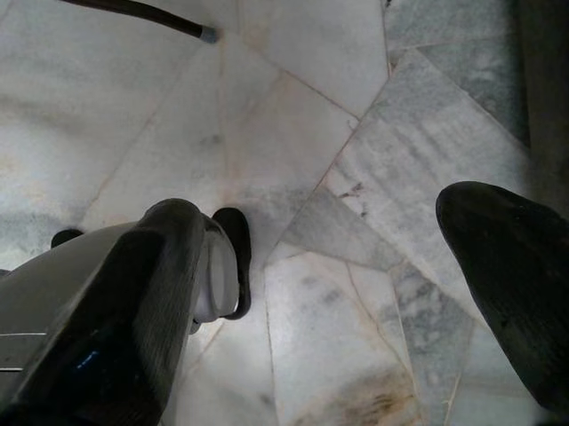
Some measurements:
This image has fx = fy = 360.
> Estimate depth: the tiled floor located at (356,134).
A) 15.4 centimeters B) 30.9 centimeters C) 61.9 centimeters
C
> Estimate the distance from the camera to the spot at pixel (149,145).
A) 61.8 centimeters B) 21.5 centimeters C) 104.7 centimeters D) 36.4 centimeters
A
> Compute the depth of the spot at pixel (438,114) in camera coordinates.
A) 21.3 centimeters B) 36.3 centimeters C) 61.8 centimeters D) 12.5 centimeters
C
> does the camera sit more than 40 centimeters from the spot at pixel (466,404)
A) No B) Yes
B
> Tell me the distance between the tiled floor located at (356,134) and the spot at pixel (326,388).
A) 45.1 centimeters B) 90.0 centimeters C) 22.6 centimeters D) 11.3 centimeters
A
